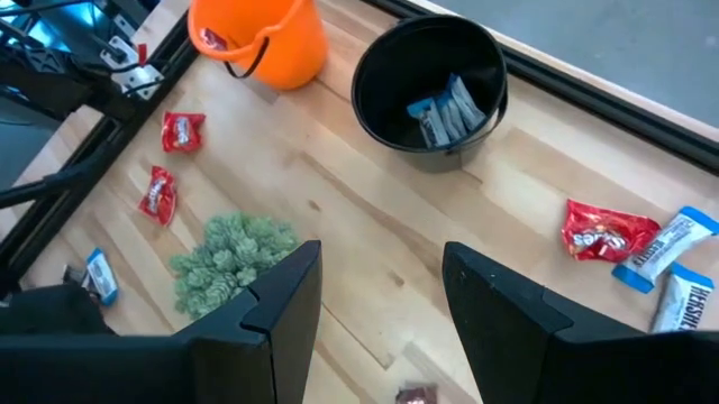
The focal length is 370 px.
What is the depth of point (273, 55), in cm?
43.5
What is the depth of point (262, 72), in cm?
46.8
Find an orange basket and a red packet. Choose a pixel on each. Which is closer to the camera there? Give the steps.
Orange basket: at (265, 34), depth ≈ 39.4 cm
Red packet: at (158, 202), depth ≈ 55.2 cm
Compare the depths: 39.4 < 55.2
Closer to the camera: orange basket
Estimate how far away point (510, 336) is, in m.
0.07
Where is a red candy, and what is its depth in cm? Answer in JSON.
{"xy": [604, 233], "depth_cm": 34.9}
